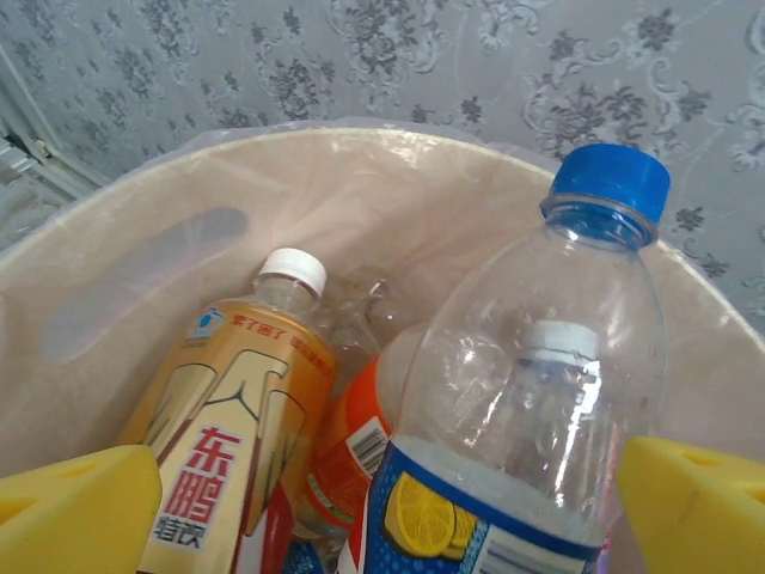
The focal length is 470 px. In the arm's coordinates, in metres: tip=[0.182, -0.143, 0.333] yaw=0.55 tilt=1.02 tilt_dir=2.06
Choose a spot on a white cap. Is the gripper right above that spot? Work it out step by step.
White cap: at (295, 263)
Where the gripper would land: (380, 486)
Offset right in the picture: about -0.033 m
Offset up in the picture: about 0.098 m
Picture right, in the arm's axes = (cos(yaw), sin(yaw)) = (cos(0.55), sin(0.55)) = (0.853, 0.523)
Picture up, in the arm's axes = (-sin(yaw), cos(yaw)) = (-0.523, 0.853)
Move = offset right * picture right + offset up * picture up = -0.033 * (0.853, 0.523) + 0.098 * (-0.523, 0.853) = (-0.079, 0.066) m
Goal = tip + move = (0.182, -0.143) + (-0.079, 0.066) = (0.103, -0.077) m
Length of the move = sqrt((-0.079)^2 + 0.066^2) = 0.103 m
Lined up (within 0.02 m)? 0.103 >= 0.02, so no
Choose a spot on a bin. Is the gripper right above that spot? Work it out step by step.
Bin: at (102, 287)
Where the gripper would land: (380, 486)
Offset right in the picture: about -0.096 m
Offset up in the picture: about 0.068 m
Picture right, in the arm's axes = (cos(yaw), sin(yaw)) = (cos(0.55), sin(0.55)) = (0.853, 0.523)
Picture up, in the arm's axes = (-sin(yaw), cos(yaw)) = (-0.523, 0.853)
Move = offset right * picture right + offset up * picture up = -0.096 * (0.853, 0.523) + 0.068 * (-0.523, 0.853) = (-0.117, 0.008) m
Goal = tip + move = (0.182, -0.143) + (-0.117, 0.008) = (0.065, -0.135) m
Length of the move = sqrt((-0.117)^2 + 0.008^2) = 0.117 m
Lined up (within 0.02 m)? 0.117 >= 0.02, so no
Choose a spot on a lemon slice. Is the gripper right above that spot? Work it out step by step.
Lemon slice: at (421, 520)
Where the gripper would land: (380, 486)
Offset right in the picture: about 0.008 m
Offset up in the picture: about -0.007 m
Picture right, in the arm's axes = (cos(yaw), sin(yaw)) = (cos(0.55), sin(0.55)) = (0.853, 0.523)
Picture up, in the arm's axes = (-sin(yaw), cos(yaw)) = (-0.523, 0.853)
Move = offset right * picture right + offset up * picture up = 0.008 * (0.853, 0.523) + (-0.007) * (-0.523, 0.853) = (0.010, -0.002) m
Goal = tip + move = (0.182, -0.143) + (0.010, -0.002) = (0.192, -0.145) m
Length of the move = sqrt(0.010^2 + (-0.002)^2) = 0.010 m
Lined up (within 0.02 m)? 0.010 < 0.02, so yes
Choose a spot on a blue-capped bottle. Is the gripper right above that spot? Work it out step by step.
Blue-capped bottle: at (538, 370)
Where the gripper would land: (380, 486)
Offset right in the picture: about 0.037 m
Offset up in the picture: about 0.023 m
Picture right, in the arm's axes = (cos(yaw), sin(yaw)) = (cos(0.55), sin(0.55)) = (0.853, 0.523)
Picture up, in the arm's axes = (-sin(yaw), cos(yaw)) = (-0.523, 0.853)
Move = offset right * picture right + offset up * picture up = 0.037 * (0.853, 0.523) + 0.023 * (-0.523, 0.853) = (0.020, 0.039) m
Goal = tip + move = (0.182, -0.143) + (0.020, 0.039) = (0.202, -0.104) m
Length of the move = sqrt(0.020^2 + 0.039^2) = 0.044 m
Lined up (within 0.02 m)? 0.044 >= 0.02, so no
